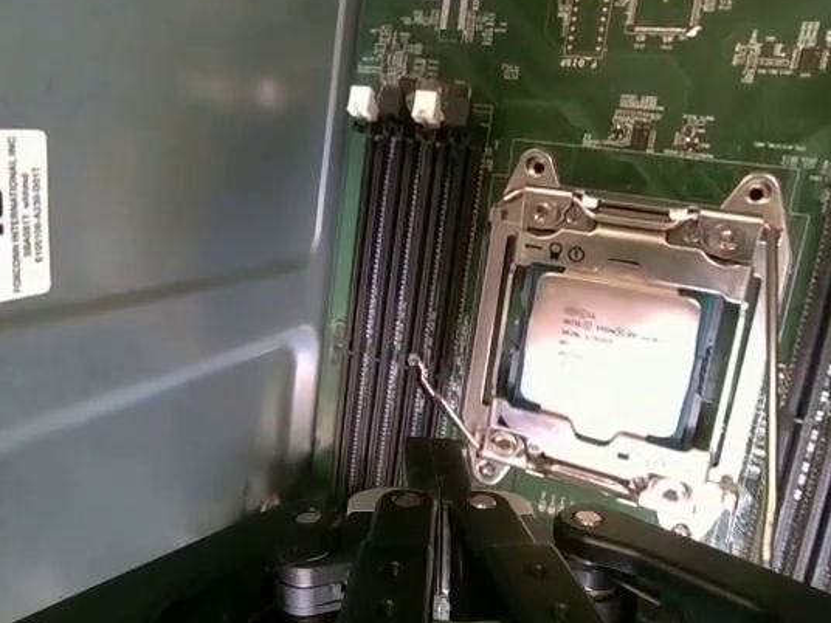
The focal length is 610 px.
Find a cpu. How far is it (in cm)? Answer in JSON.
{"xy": [610, 358], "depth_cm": 16.3}
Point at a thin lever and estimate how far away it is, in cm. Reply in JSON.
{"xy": [448, 409], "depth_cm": 19.3}
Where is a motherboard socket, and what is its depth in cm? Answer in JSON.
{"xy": [633, 223], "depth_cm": 15.8}
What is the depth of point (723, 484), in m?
0.161
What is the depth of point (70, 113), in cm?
11.2
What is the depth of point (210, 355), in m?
0.163
